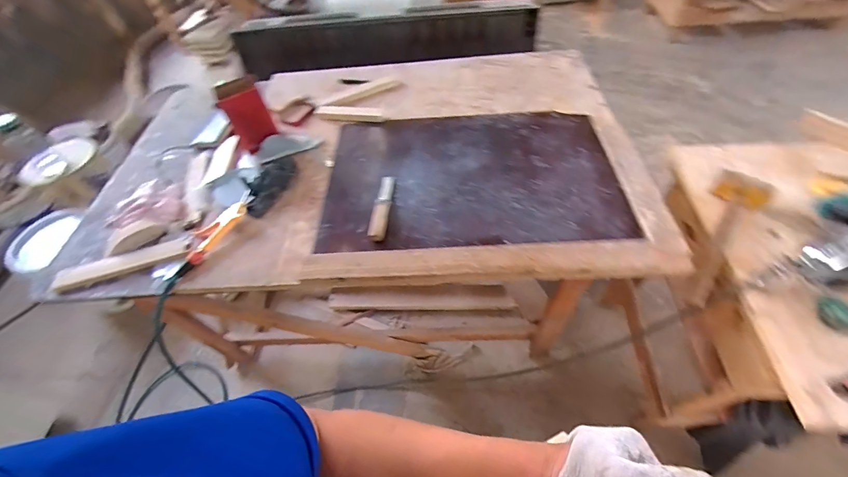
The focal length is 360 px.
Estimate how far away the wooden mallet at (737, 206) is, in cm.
74.0
